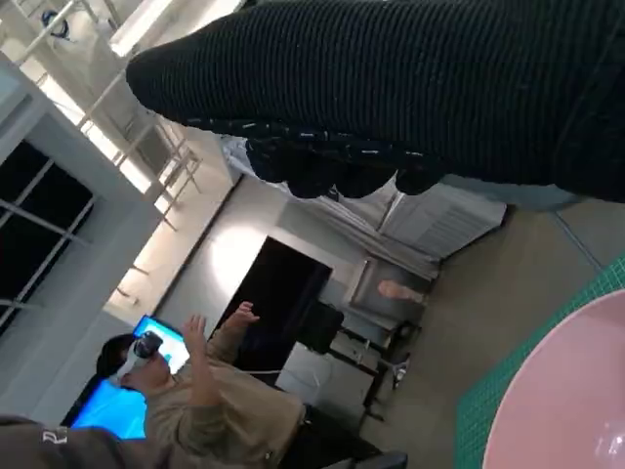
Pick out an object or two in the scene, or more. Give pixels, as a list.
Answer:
- blue screen (176,352)
- seated person (187,401)

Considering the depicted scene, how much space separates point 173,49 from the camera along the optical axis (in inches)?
3.57

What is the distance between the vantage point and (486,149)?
7.2 centimetres

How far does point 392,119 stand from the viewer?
0.08m

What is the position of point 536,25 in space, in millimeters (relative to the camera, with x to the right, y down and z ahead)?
(37, -34, 64)

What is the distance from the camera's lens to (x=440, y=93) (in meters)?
0.07

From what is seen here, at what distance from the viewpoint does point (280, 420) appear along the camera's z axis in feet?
3.89

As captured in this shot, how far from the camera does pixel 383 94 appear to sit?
0.247 ft

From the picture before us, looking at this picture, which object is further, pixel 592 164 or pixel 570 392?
pixel 570 392

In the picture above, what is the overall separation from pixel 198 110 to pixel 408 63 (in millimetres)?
47

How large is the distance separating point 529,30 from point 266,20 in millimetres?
50

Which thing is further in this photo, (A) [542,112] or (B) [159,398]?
(B) [159,398]

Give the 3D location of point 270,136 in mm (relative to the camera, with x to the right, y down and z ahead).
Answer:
(-9, -22, 89)

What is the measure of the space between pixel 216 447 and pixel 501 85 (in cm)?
118.5

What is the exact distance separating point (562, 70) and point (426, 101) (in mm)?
21

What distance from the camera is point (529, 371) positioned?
10.74 inches

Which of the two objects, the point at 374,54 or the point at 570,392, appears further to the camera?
the point at 570,392

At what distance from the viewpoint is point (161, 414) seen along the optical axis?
3.679 feet
